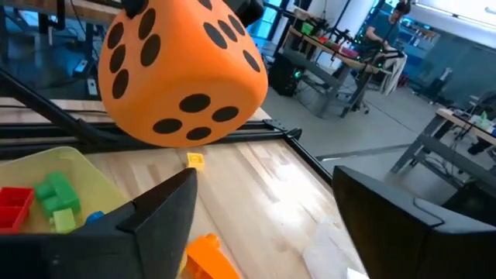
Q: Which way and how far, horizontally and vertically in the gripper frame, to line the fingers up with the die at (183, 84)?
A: Left 0.04 m, then up 0.04 m.
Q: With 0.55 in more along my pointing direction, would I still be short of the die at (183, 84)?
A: Yes.
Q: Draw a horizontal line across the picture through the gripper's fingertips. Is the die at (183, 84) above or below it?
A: Above.
